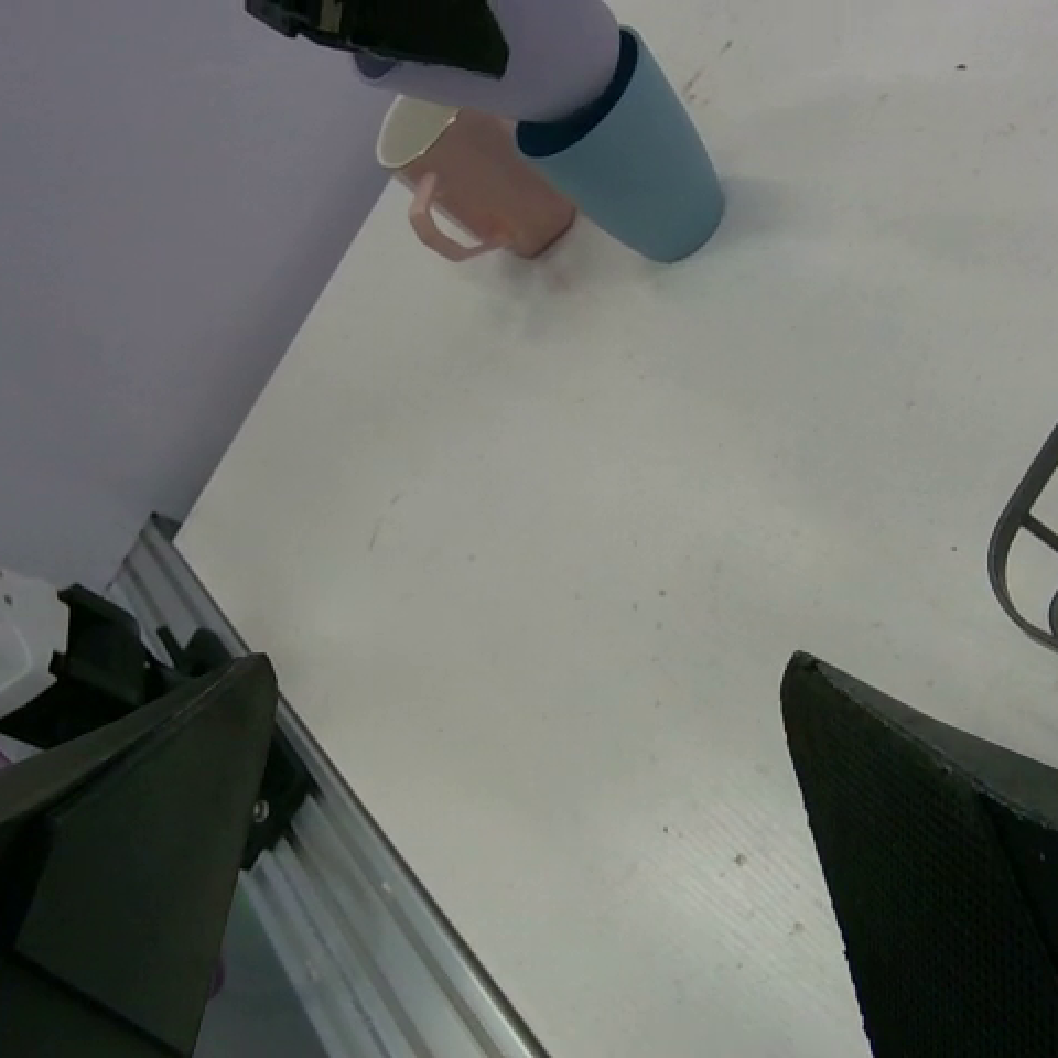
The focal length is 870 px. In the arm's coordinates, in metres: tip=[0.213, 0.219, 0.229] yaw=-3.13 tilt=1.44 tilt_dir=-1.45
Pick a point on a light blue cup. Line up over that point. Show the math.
Light blue cup: pixel (629, 155)
Spot straight below the gripper: (931, 838)
Offset right in the image ~ -0.041 m
Offset up in the image ~ 0.299 m
Image right, in the arm's axes = (cos(yaw), sin(yaw)) = (cos(-3.13), sin(-3.13)) = (-1.000, -0.012)
Image up, in the arm's axes = (-sin(yaw), cos(yaw)) = (0.012, -1.000)
Move = offset right * image right + offset up * image up = -0.041 * (-1.000, -0.012) + 0.299 * (0.012, -1.000) = (0.045, -0.299) m
New position = tip + move = (0.213, 0.219) + (0.045, -0.299) = (0.258, -0.080) m
Distance to move = sqrt(0.045**2 + (-0.299)**2) = 0.302 m
Already lined up (within 0.02 m)? 0.302 >= 0.02, so no
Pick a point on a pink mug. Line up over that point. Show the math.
Pink mug: pixel (461, 166)
Spot straight below the gripper: (931, 838)
Offset right in the image ~ -0.144 m
Offset up in the image ~ 0.370 m
Image right, in the arm's axes = (cos(yaw), sin(yaw)) = (cos(-3.13), sin(-3.13)) = (-1.000, -0.012)
Image up, in the arm's axes = (-sin(yaw), cos(yaw)) = (0.012, -1.000)
Move = offset right * image right + offset up * image up = -0.144 * (-1.000, -0.012) + 0.370 * (0.012, -1.000) = (0.148, -0.368) m
New position = tip + move = (0.213, 0.219) + (0.148, -0.368) = (0.361, -0.149) m
Distance to move = sqrt(0.148**2 + (-0.368)**2) = 0.397 m
Already lined up (within 0.02 m)? 0.397 >= 0.02, so no
